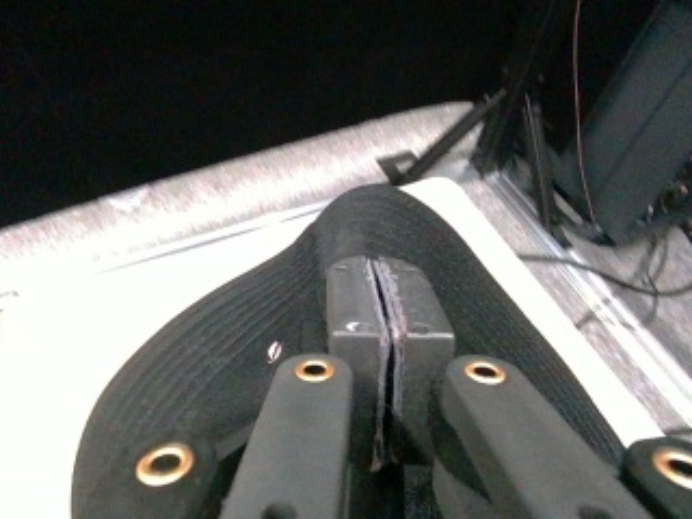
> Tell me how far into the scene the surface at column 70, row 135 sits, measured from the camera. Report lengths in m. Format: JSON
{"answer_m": 0.992}
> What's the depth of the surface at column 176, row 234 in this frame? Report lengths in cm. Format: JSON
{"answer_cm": 121.4}
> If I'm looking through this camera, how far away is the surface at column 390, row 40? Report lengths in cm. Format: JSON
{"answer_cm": 120.1}
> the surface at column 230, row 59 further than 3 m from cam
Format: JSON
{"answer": false}
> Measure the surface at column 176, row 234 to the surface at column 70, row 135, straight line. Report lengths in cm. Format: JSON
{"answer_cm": 34.1}
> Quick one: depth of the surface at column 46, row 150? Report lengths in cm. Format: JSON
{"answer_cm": 99.1}
